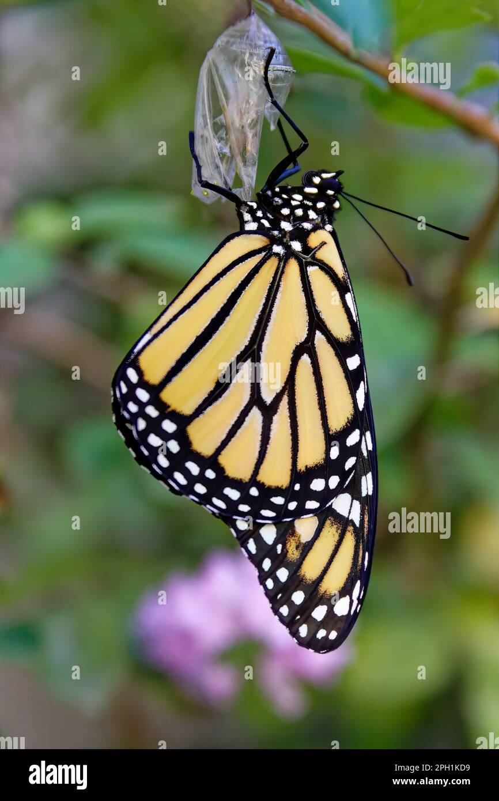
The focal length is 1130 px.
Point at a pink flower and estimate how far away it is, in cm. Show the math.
Position in the image: (222, 627)
Opposite edges: (147, 597), (328, 685)
Apparent span = √((328 − 147)² + (685 − 597)²) = 201 px
True span ≈ 3.8 cm
Distance from the camera = focal length × true span ÷ apparent span = 1130 × 3.8 ÷ 201 = 21.4 cm
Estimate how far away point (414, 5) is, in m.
0.13
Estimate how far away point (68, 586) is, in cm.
22.4
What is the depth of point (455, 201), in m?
0.24
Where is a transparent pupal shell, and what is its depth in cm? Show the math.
Position in the image: (237, 105)
Opposite edges: (215, 199), (256, 15)
Apparent span = √((256 − 215)² + (199 − 15)²) = 189 px
True span ≈ 2.2 cm
Distance from the camera = focal length × true span ÷ apparent span = 1130 × 2.2 ÷ 189 = 13.2 cm
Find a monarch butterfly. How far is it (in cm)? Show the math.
Position in the image: (271, 420)
Opposite edges: (271, 49), (299, 641)
Apparent span = √((299 − 271)² + (641 − 49)²) = 593 px
True span ≈ 7.7 cm
Distance from the camera = focal length × true span ÷ apparent span = 1130 × 7.7 ÷ 593 = 14.7 cm
